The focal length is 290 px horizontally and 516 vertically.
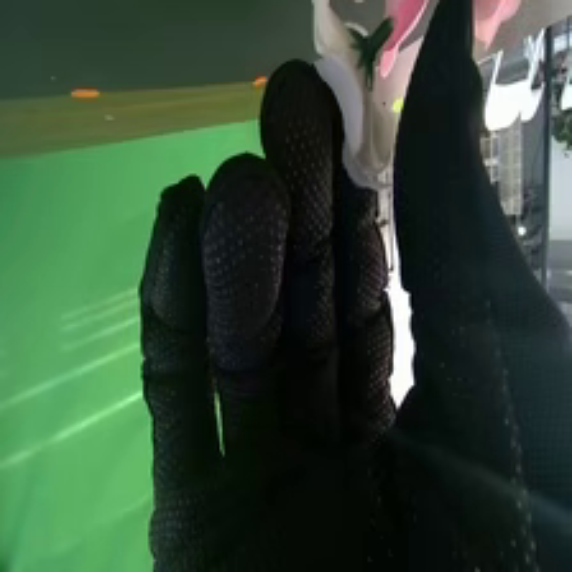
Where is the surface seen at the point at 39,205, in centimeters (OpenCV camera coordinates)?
(-27.6, -4.9, 31.7)

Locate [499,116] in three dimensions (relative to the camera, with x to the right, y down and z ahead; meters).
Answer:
(1.552, -0.697, 2.108)

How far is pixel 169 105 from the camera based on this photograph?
0.28 meters

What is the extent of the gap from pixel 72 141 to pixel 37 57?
14.3 centimetres

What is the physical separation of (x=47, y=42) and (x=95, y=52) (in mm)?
25

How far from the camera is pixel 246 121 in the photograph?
40.7 cm

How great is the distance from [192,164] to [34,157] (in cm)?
16.5

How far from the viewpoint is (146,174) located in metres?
0.36

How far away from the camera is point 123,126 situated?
296 mm

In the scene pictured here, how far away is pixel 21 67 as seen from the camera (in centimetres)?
17.4

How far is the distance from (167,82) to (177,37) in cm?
5.0

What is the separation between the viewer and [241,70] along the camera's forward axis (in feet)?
0.85

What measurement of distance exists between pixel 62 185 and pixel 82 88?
155mm

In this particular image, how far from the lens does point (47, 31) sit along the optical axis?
0.16m

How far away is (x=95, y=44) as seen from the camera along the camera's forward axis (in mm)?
178

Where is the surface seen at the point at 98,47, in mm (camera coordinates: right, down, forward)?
(-120, -84, 180)

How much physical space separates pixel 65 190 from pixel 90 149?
0.131 feet

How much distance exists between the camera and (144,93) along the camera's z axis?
9.63 inches
